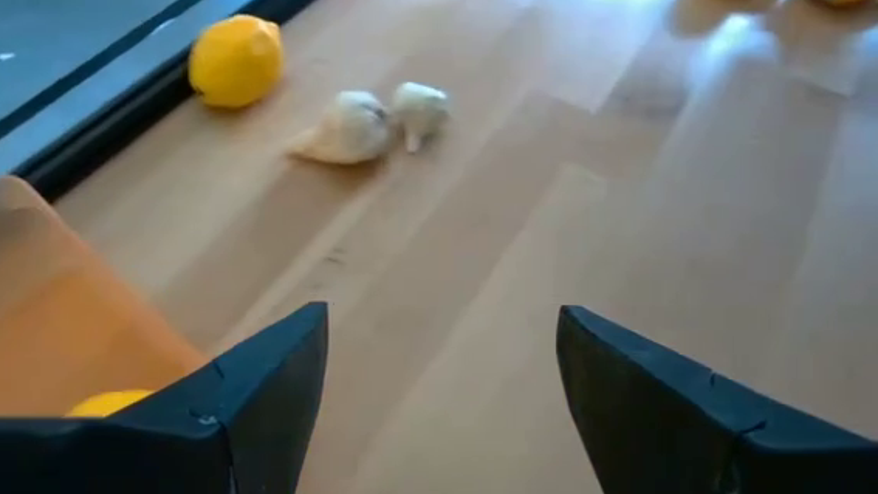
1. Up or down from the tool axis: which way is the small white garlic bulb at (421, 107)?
up
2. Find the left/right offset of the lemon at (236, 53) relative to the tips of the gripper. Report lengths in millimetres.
106 to the left
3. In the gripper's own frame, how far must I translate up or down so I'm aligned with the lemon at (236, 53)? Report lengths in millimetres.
59 up
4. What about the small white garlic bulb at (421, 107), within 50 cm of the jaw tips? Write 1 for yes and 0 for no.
1
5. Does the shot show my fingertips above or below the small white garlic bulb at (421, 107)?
below
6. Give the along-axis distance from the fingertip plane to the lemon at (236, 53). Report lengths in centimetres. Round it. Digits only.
24
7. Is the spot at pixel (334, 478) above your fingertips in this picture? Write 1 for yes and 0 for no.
0
